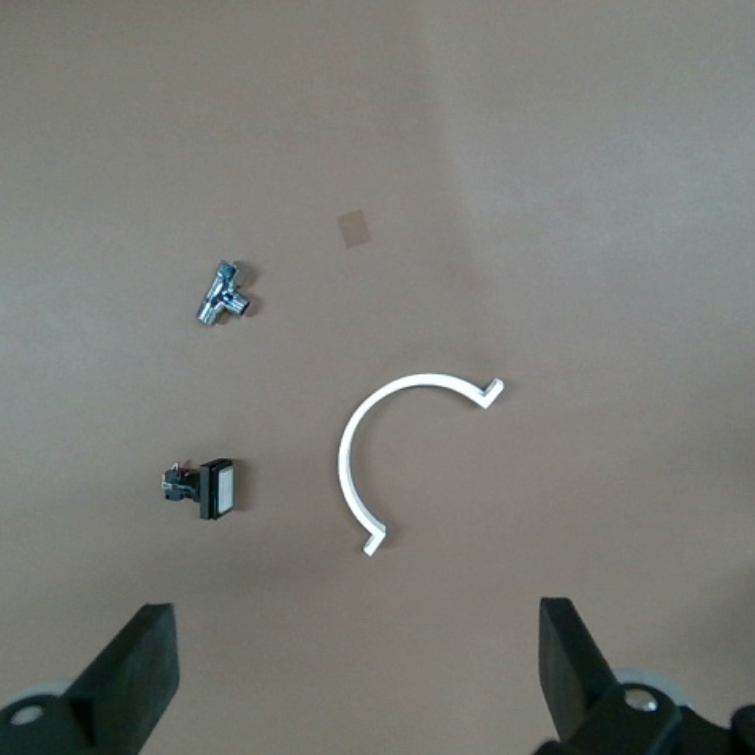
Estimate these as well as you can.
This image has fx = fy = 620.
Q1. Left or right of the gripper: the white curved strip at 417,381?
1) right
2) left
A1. 1

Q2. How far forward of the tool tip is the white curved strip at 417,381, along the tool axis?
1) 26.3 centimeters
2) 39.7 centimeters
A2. 2

